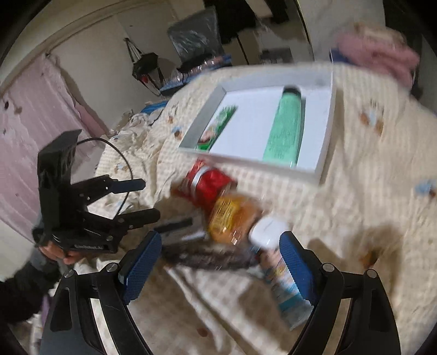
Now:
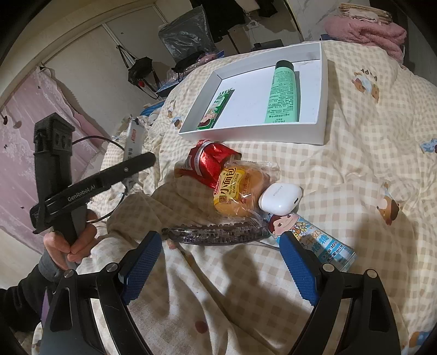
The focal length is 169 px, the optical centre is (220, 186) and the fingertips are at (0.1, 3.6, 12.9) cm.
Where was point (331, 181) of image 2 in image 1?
[319, 223]
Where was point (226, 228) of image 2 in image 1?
[217, 256]
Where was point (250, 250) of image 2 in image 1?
[237, 279]
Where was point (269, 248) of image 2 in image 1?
[255, 278]
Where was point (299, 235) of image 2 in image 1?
[282, 271]
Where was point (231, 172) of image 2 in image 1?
[226, 204]
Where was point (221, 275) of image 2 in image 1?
[212, 297]
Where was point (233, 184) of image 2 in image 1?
[227, 216]
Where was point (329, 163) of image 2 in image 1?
[320, 206]
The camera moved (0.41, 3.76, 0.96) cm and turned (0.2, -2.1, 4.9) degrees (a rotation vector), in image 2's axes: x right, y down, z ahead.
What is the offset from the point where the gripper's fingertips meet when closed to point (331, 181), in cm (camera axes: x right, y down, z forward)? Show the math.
Match in image 1: (319, 223)
Lens distortion: too large to triangulate
Depth by eye: about 15.3 cm
Right of the camera: about 11.9 cm
Down from the camera: about -0.6 cm
Offset = (right, down, depth) - fingertips = (11.9, -0.6, 15.3) - (0.1, 3.6, 12.9) = (11.8, -4.2, 2.4) cm
Between the fingers? no
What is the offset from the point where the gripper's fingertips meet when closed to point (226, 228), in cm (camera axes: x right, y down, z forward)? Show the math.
Match in image 1: (217, 256)
Lens distortion: too large to triangulate
Depth by eye: about 17.3 cm
Right of the camera = (x - centre x) * depth / focal length = (226 - 220) * 17.3 / 169 = 0.6 cm
Down from the camera = (y - centre y) * depth / focal length = (228 - 186) * 17.3 / 169 = 4.3 cm
Offset = (right, down, depth) - fingertips = (0.6, 4.3, 17.3) - (0.1, 3.6, 12.9) = (0.5, 0.7, 4.4) cm
Between the fingers? no
